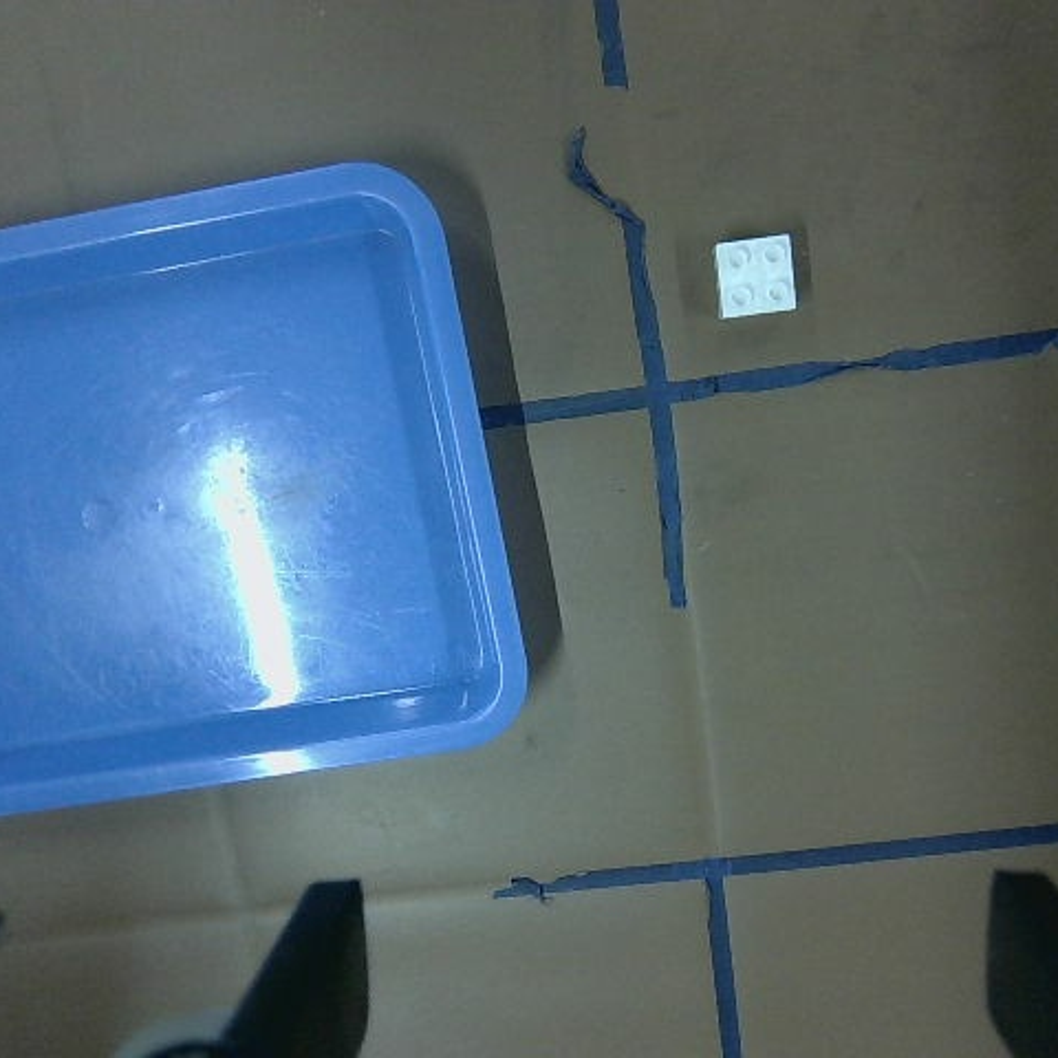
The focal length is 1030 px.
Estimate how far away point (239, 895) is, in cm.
53.0
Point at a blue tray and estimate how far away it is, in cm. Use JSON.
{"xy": [197, 541], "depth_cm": 49.2}
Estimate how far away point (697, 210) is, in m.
0.450
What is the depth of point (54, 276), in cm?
45.9
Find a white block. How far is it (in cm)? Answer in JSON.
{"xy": [754, 274], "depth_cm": 43.5}
